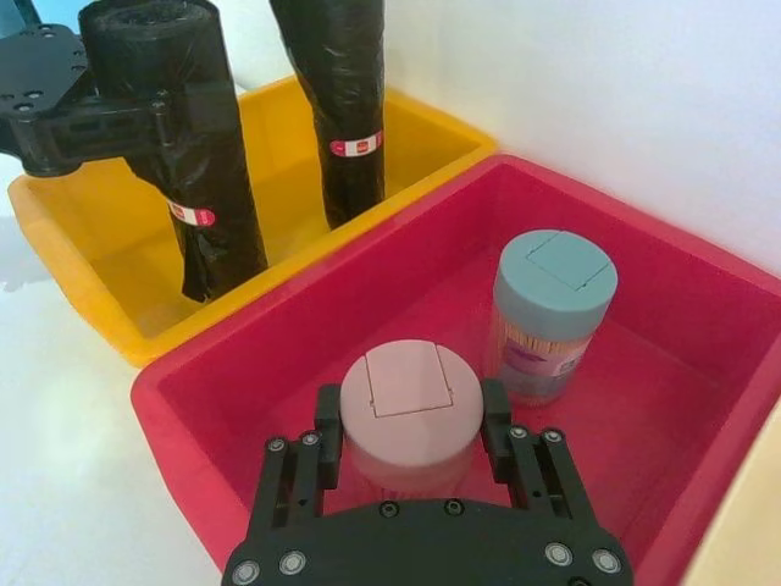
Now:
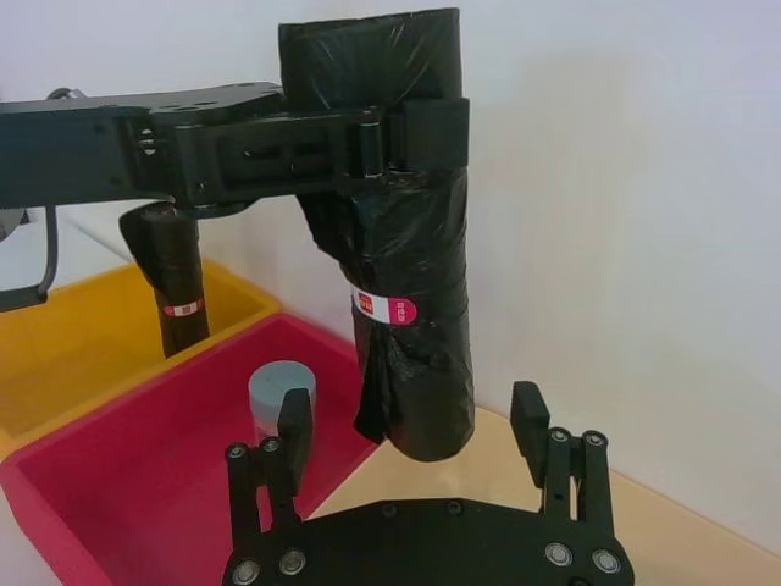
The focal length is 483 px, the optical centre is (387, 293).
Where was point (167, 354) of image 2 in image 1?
[332, 221]
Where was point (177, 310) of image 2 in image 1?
[349, 148]
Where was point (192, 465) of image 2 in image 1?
hidden
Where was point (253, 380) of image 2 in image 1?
[506, 262]
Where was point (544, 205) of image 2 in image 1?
out of view
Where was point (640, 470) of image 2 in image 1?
out of view
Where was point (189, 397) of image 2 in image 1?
[380, 282]
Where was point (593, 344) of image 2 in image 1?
out of view
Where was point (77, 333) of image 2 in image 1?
hidden
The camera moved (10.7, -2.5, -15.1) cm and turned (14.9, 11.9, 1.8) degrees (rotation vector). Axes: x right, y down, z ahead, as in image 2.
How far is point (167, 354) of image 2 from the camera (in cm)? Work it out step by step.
In image 1: (332, 221)
Lens distortion: small
With the camera's turn undone = (332, 221) rotated by (-14.9, -11.9, -1.8) degrees = (226, 351)
Disparity in x = 226 − 167 = 59 px
Pixels from centre = 226 − 387 = -161 px
Depth = (focal length × move right − pixels from centre × move ahead) ÷ disparity = (483 × 10.7 − (-161) × (-15.1)) ÷ 59 = (5168.1 − 2431.1) ÷ 59 = 2737 ÷ 59 = 46.4 cm
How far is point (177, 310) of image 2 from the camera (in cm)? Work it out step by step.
In image 1: (349, 148)
Lens distortion: small
With the camera's turn undone = (349, 148) rotated by (-14.9, -11.9, -1.8) degrees = (246, 278)
Disparity in x = 246 − 177 = 69 px
Pixels from centre = 246 − 387 = -141 px
Depth = (focal length × move right − pixels from centre × move ahead) ÷ disparity = (483 × 10.7 − (-141) × (-15.1)) ÷ 69 = (5168.1 − 2129.1) ÷ 69 = 3039 ÷ 69 = 44.0 cm
